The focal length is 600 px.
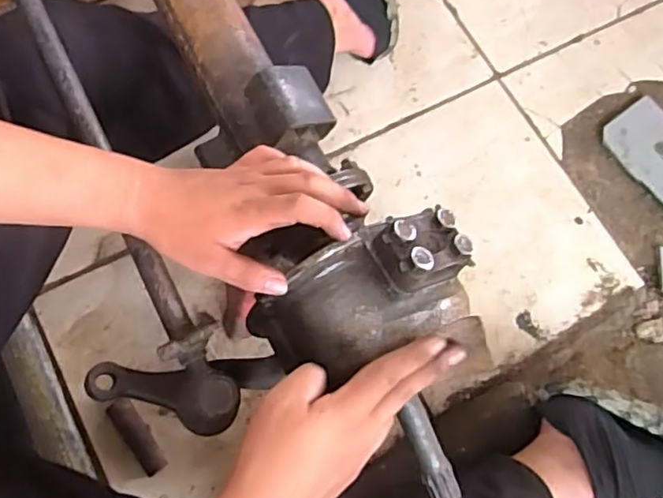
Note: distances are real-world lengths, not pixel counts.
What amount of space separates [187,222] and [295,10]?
1.528 ft

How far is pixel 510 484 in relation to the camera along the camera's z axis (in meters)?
0.672

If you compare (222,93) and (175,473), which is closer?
(222,93)

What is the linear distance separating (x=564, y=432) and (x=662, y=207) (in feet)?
1.325

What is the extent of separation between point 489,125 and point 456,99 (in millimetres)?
65

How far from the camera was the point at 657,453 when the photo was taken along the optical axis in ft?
2.374

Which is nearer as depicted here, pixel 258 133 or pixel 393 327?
pixel 393 327

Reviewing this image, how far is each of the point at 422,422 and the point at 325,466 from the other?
0.184m

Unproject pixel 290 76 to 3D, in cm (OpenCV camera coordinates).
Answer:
(-3.7, -15.6, 53.8)

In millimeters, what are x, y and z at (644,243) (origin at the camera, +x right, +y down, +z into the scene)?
(462, -9, 920)

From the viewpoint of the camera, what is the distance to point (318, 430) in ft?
1.352

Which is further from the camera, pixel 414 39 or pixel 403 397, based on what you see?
pixel 414 39

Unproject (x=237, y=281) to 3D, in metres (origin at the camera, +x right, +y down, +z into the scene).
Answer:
(-0.072, 0.025, 0.462)

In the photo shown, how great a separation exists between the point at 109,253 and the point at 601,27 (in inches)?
34.13

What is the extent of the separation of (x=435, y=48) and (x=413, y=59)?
0.044 m

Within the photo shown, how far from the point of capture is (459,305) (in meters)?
0.497

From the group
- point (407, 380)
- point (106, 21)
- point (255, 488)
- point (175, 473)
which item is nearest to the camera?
point (255, 488)

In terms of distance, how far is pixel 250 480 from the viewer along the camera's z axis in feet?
1.308

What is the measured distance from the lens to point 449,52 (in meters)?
0.979

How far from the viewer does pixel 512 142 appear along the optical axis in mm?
946

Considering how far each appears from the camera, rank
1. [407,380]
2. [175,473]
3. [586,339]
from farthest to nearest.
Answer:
1. [586,339]
2. [175,473]
3. [407,380]

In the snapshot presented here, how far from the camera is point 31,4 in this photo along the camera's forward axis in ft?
1.742

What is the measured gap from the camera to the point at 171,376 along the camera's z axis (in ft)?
1.637
